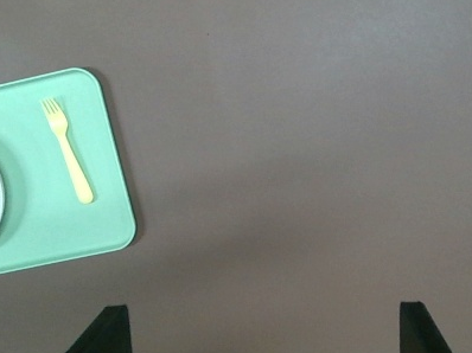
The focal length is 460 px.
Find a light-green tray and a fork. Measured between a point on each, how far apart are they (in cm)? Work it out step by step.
Light-green tray: at (46, 229), depth ≈ 66.5 cm
Fork: at (53, 114), depth ≈ 64.6 cm
Gap in the image plane ≈ 16.8 cm
Depth gap = 66.5 − 64.6 = 1.9 cm
Total distance = √(gap in the image plane² + depth gap²) = √(16.8² + 1.9²) = 16.9 cm
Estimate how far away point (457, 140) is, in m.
0.629
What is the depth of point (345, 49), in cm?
62.1
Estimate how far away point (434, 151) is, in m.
0.631
